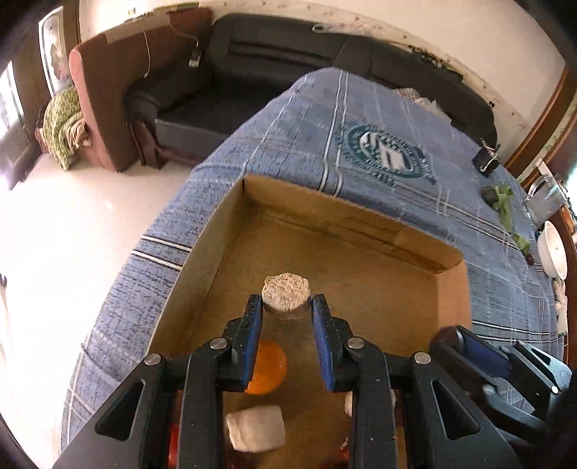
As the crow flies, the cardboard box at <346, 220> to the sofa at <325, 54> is one hundred seventeen centimetres.
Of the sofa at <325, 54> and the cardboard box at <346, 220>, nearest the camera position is the cardboard box.
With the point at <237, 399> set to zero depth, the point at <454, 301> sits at four centimetres.
